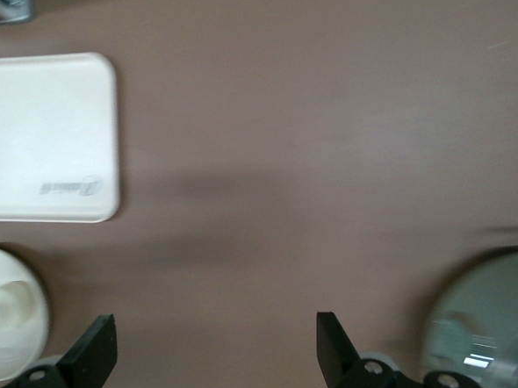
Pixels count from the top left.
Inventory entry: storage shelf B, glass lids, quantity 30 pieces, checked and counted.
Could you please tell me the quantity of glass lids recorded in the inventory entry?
The entry records 30 pieces.
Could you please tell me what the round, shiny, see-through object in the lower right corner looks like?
It looks like a clear glass lid or dish, partly cut off by the edge of the photo.
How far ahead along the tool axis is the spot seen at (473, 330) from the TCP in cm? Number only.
15.9
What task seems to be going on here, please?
Possibly handling kitchenware on a table
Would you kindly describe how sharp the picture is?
The picture is rather soft and slightly blurry.
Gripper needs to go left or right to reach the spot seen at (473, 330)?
right
